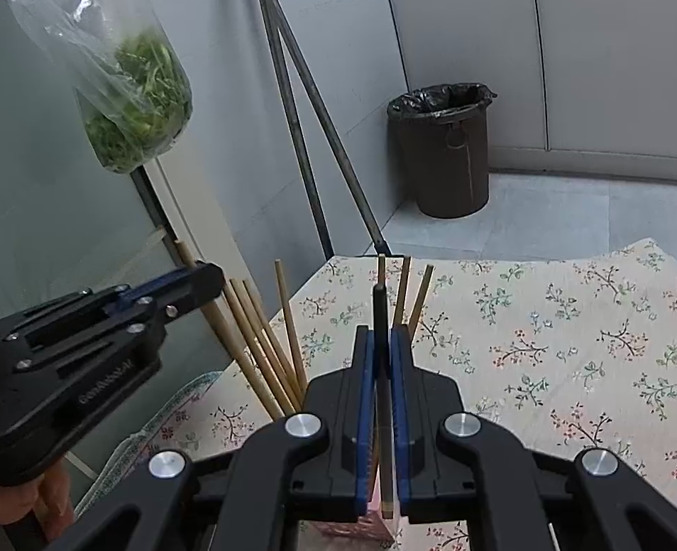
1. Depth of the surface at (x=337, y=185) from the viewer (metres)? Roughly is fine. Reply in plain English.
From where the picture was taken, the surface at (x=337, y=185) is about 0.96m away.
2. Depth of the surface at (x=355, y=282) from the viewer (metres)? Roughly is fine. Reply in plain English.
From where the picture was taken, the surface at (x=355, y=282) is about 0.59m away.
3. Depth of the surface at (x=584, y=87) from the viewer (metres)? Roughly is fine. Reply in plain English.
From where the picture was taken, the surface at (x=584, y=87) is about 0.92m away.
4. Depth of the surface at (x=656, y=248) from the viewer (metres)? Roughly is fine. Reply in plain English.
From where the picture was taken, the surface at (x=656, y=248) is about 0.46m away.
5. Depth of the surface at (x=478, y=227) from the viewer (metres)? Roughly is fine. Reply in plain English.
From where the picture was taken, the surface at (x=478, y=227) is about 1.06m away.
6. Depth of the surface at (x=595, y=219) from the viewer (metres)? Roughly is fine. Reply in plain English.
From where the picture was taken, the surface at (x=595, y=219) is about 0.95m away.
